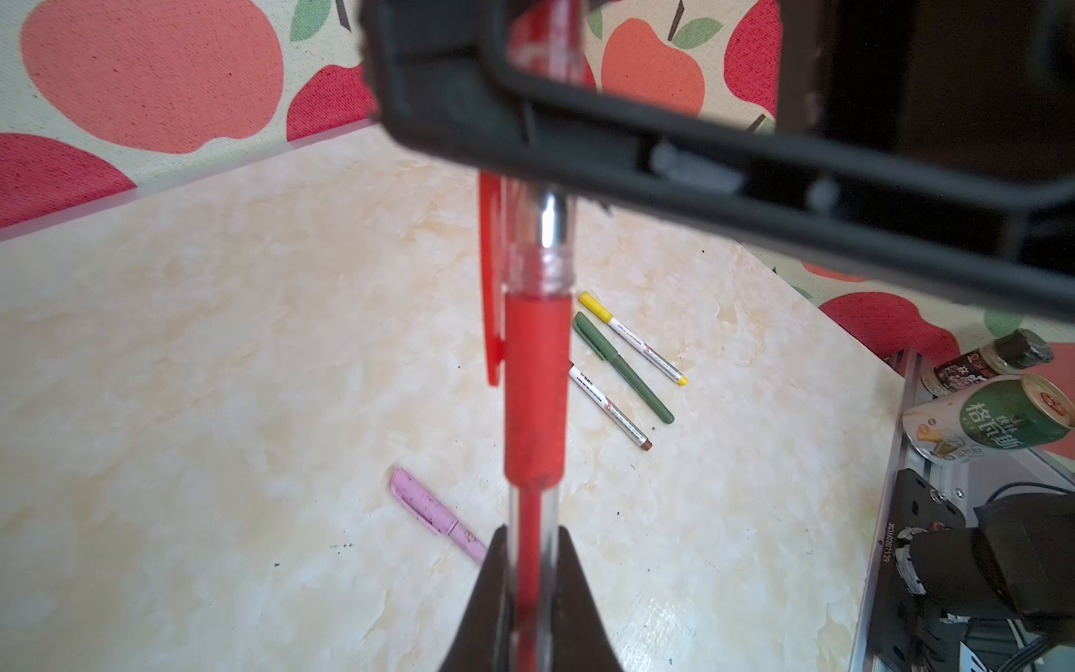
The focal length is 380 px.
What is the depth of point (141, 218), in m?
0.342
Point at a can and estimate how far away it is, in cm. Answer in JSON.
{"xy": [949, 432], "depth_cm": 41.1}
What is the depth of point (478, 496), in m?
0.300
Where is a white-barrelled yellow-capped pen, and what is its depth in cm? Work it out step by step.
Location: (588, 299)
Edges: (581, 294), (686, 384)
Span in pixels = sqrt((686 - 581)**2 + (384 - 294)**2) = 138 px
Actual span ~ 14.3 cm
Depth = focal length * actual span / span in pixels = 380 * 14.3 / 138 = 39.4 cm
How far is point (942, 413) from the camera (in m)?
0.418
